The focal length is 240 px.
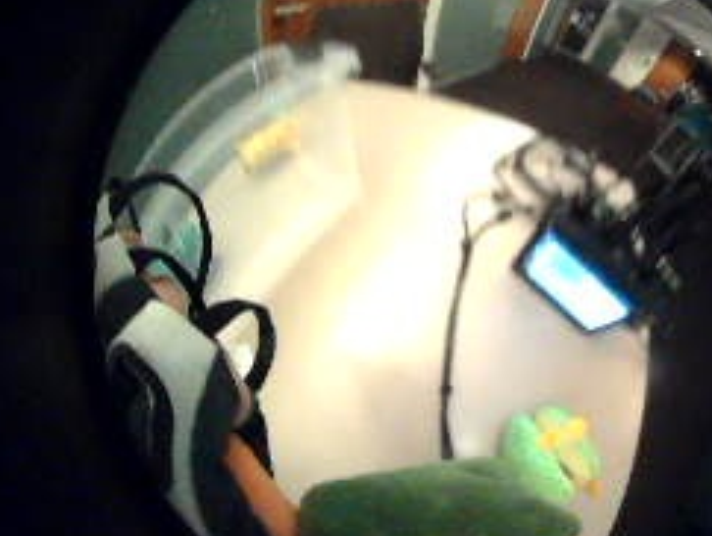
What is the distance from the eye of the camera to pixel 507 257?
25.1 centimetres

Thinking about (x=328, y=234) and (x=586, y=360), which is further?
(x=328, y=234)

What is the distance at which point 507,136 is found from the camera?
0.358 m

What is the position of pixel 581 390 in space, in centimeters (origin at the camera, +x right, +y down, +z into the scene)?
(21.9, 14.8, 15.7)

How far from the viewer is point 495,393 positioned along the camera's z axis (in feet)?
0.621

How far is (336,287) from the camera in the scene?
0.282 meters

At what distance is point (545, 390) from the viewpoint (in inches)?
6.80

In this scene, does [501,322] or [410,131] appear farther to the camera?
[410,131]

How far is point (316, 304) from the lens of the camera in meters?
0.278

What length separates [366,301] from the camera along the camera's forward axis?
0.869 feet

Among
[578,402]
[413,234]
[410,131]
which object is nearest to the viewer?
[578,402]

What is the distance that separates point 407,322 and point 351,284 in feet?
0.250

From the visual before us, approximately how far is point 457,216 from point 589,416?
0.998 ft

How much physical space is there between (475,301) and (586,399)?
0.583ft

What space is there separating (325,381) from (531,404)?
207 millimetres

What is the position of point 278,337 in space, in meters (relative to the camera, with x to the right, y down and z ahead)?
(-0.095, 0.076, 0.271)

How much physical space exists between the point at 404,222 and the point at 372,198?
0.207 ft

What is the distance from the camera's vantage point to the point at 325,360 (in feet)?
0.806

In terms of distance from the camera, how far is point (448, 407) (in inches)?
7.74

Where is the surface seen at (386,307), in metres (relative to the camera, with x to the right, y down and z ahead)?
(0.031, 0.042, 0.256)

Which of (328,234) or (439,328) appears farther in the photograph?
(328,234)

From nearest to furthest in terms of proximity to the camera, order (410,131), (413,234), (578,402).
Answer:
(578,402)
(413,234)
(410,131)

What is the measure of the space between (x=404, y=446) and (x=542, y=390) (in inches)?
5.95
